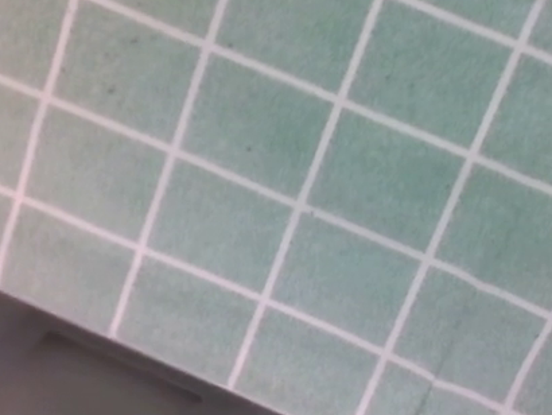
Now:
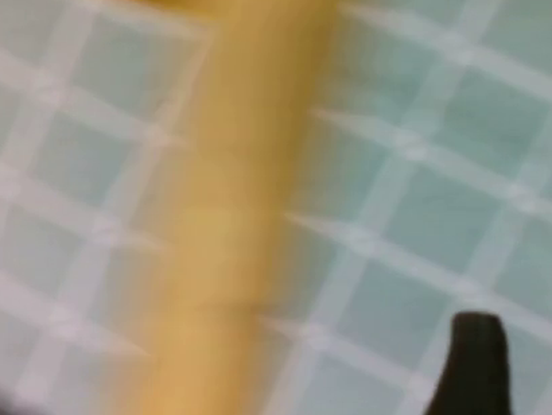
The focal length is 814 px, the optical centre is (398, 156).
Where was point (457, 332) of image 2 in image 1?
on the gripper
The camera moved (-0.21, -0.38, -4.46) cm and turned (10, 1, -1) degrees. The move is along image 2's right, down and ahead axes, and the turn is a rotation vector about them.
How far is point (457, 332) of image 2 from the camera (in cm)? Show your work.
Match in image 1: it moves with the camera, so can't triangulate
Depth ~ 10.8 cm
